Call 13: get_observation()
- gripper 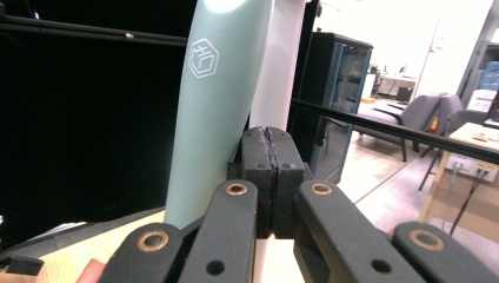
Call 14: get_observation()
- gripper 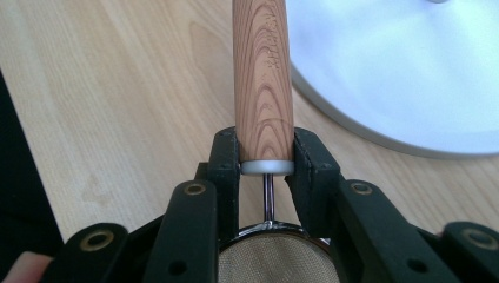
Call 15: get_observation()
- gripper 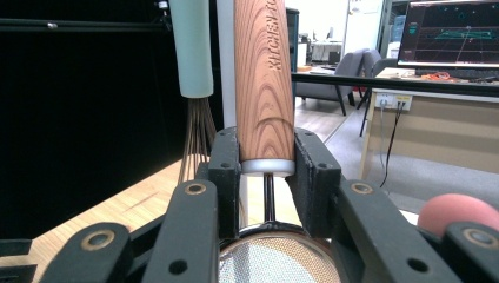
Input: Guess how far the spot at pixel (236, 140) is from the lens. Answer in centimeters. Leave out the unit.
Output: 9.9
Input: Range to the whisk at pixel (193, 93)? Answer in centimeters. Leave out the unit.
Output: 15.7
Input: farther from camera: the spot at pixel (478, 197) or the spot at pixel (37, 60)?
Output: spot at pixel (478, 197)
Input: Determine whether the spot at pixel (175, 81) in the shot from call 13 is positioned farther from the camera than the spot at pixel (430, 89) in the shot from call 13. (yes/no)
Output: No.
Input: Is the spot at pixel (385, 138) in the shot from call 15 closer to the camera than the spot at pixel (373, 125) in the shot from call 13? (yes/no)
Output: No.
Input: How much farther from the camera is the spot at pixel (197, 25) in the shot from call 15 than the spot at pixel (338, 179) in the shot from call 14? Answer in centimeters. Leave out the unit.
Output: 6.4
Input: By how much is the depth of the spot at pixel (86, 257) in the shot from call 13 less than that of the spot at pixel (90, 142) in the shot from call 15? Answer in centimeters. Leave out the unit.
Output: 70.0
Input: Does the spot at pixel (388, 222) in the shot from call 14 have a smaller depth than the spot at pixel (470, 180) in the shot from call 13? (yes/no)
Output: Yes.
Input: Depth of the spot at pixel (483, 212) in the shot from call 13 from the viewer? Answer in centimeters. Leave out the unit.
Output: 114.6
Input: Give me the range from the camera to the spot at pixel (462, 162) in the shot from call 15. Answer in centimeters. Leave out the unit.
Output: 129.8
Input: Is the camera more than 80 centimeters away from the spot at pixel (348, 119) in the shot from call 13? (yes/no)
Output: Yes.
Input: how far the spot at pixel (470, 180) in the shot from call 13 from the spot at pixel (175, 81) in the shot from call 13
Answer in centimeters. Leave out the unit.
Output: 143.3
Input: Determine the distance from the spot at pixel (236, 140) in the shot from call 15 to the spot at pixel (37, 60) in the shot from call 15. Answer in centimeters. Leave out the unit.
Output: 117.6
